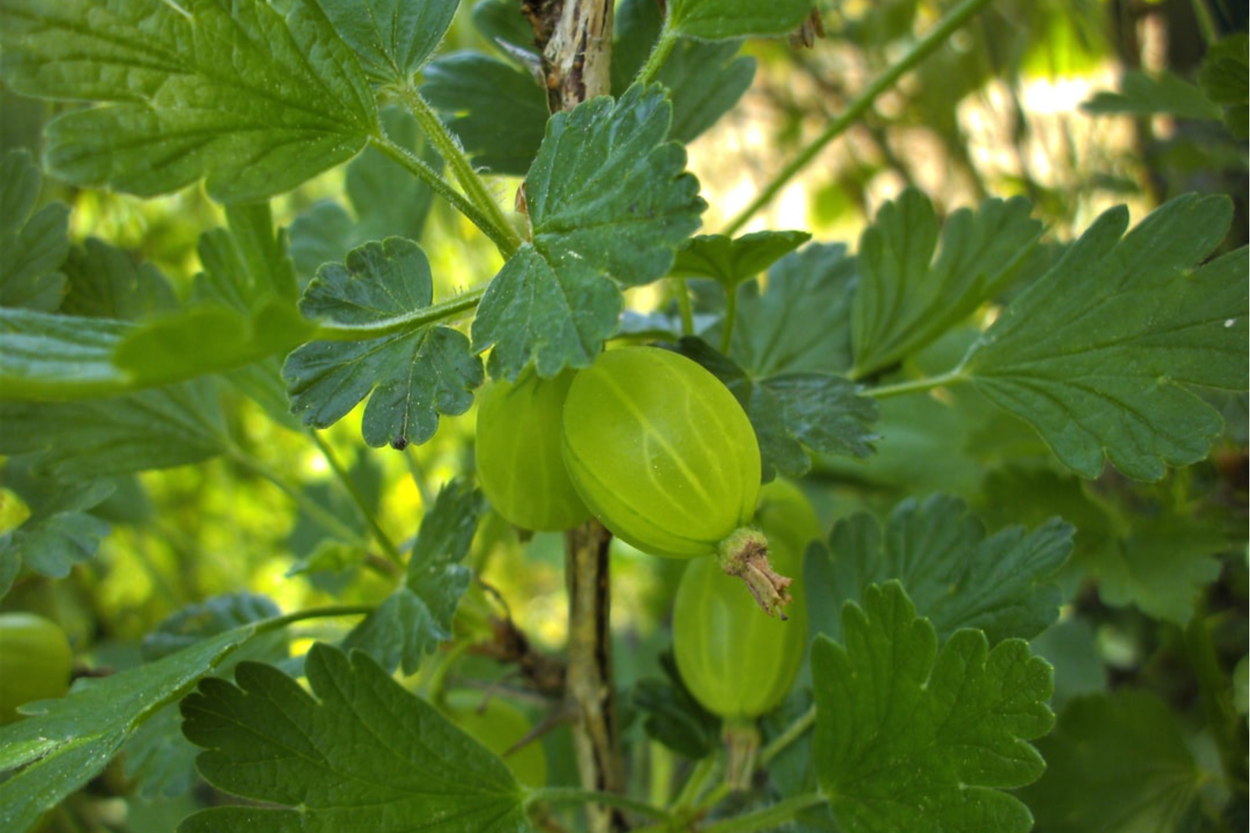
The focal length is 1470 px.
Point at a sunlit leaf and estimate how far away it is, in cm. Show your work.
Pixel: (944, 570)
Endpoints: (809, 562), (1054, 575)
Apparent size = sqrt((1054 - 809)^2 + (575 - 562)^2) = 245 px
Physical size ≈ 2.7 cm
Distance from the camera = focal length * physical size / apparent size = 1470 * 2.7 / 245 = 16.2 cm
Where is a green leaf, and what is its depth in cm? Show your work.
Pixel: (587, 234)
Endpoints: (510, 379), (662, 91)
Apparent size = sqrt((662 - 510)^2 + (379 - 91)^2) = 326 px
Physical size ≈ 2.7 cm
Distance from the camera = focal length * physical size / apparent size = 1470 * 2.7 / 326 = 12.2 cm
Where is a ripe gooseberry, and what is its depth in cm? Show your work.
Pixel: (668, 462)
Endpoints: (593, 365), (780, 607)
Apparent size = sqrt((780 - 593)^2 + (607 - 365)^2) = 306 px
Physical size ≈ 2.6 cm
Distance from the camera = focal length * physical size / apparent size = 1470 * 2.6 / 306 = 12.5 cm
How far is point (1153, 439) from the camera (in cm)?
14.5
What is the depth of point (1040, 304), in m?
0.158
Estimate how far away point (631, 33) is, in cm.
15.9
